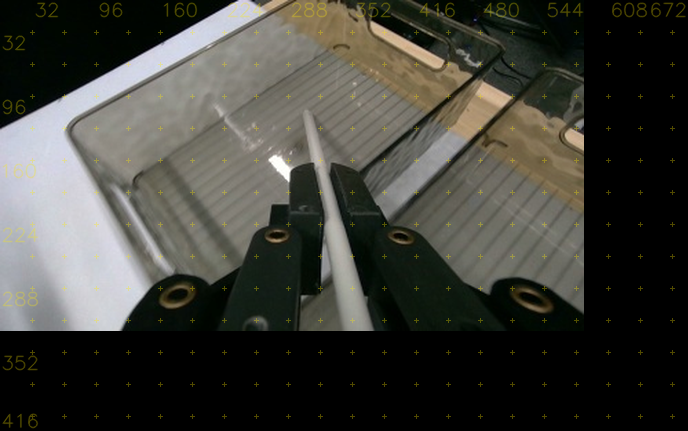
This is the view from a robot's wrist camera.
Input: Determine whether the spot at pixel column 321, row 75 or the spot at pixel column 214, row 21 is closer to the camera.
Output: The spot at pixel column 321, row 75, it seems.
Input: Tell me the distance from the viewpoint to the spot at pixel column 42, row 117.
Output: Approximately 12.1in.
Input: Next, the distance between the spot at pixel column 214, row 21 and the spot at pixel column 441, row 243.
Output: That's roughly 13.6in.
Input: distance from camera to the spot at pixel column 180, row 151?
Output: It's roughly 10.7in from the lens.
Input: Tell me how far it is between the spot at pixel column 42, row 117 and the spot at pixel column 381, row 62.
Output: Roughly 13.9in.
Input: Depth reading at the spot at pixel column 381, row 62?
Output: 11.6in from the camera.
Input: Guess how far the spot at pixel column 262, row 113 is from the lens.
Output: Depth: 11.1in.
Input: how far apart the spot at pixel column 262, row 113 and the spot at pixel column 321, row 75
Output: Best guess: 2.9in.
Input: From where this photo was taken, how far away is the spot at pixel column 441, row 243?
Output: It's about 8.3in away.
